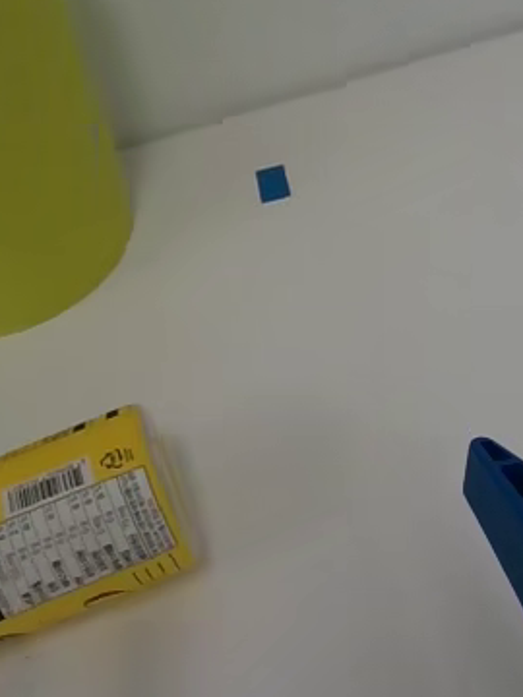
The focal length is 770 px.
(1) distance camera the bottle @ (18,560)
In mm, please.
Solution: The bottle @ (18,560) sits about 261 mm away.
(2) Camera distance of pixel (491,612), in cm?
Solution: About 27 cm.
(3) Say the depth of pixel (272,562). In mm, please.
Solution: Looks like 299 mm.
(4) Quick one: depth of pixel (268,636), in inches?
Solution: The depth is 11 in.
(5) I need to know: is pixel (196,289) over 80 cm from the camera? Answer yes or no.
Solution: No.
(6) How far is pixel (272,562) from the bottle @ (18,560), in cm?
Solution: About 9 cm, straight-line.
